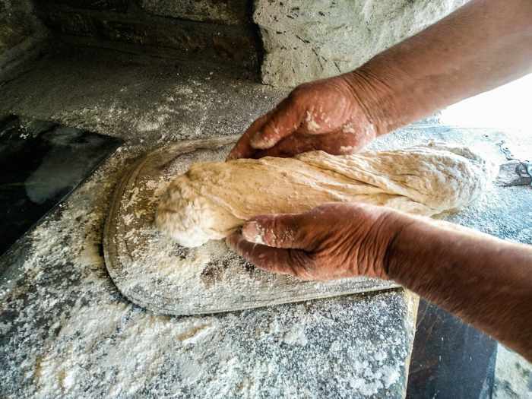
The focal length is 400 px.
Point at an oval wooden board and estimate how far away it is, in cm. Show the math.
Position in the image: (197, 267)
Edge pixels: (110, 205), (391, 287)
Size in the image = √((391 - 110)² + (287 - 205)²) = 293 px
True size ≈ 29.0 cm
Distance = focal length · true size / size in the image = 400 · 29.0 / 293 = 39.6 cm
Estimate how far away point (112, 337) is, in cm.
36.4
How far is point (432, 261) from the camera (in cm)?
27.5
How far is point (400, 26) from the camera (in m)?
0.52
